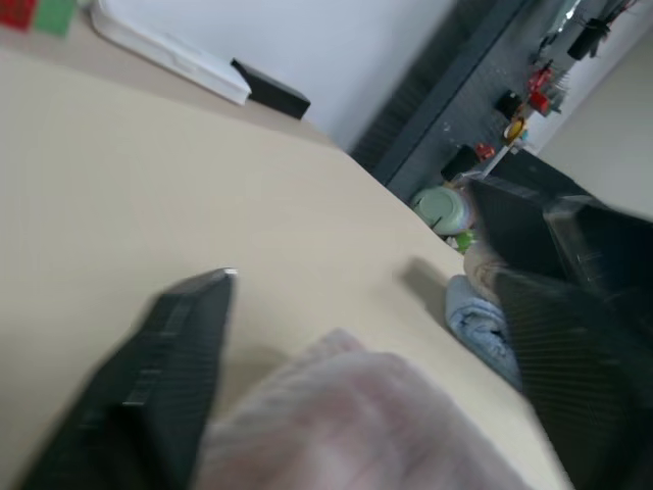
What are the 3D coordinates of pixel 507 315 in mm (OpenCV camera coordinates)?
(43, 17, 96)

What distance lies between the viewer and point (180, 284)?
0.086m

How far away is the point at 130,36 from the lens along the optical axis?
0.465 metres

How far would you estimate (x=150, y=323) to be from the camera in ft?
0.229

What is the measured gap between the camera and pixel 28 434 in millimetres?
112

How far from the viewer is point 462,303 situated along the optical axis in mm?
378

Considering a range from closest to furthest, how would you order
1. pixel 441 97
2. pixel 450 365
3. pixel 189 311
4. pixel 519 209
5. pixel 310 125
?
pixel 189 311, pixel 519 209, pixel 450 365, pixel 310 125, pixel 441 97

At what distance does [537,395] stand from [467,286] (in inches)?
12.89

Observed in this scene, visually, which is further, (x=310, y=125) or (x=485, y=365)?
(x=310, y=125)

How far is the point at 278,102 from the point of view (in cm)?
70.4

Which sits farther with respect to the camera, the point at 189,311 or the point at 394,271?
the point at 394,271

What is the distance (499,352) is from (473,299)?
53mm

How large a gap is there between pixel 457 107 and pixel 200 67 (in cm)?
82.7

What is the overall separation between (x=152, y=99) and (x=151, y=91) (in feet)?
0.083

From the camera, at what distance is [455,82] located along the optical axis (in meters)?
1.060

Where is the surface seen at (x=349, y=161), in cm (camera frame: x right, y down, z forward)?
(4.1, -15.6, 73.8)

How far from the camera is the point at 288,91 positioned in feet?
2.298

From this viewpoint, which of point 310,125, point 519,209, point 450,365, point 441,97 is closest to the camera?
point 519,209

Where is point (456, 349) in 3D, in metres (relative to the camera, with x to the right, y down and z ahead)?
(0.115, 0.092, 0.356)

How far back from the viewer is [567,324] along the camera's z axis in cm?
7.4

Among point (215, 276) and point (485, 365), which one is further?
point (485, 365)

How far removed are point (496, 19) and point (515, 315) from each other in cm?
115.8

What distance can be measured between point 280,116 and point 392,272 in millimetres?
410
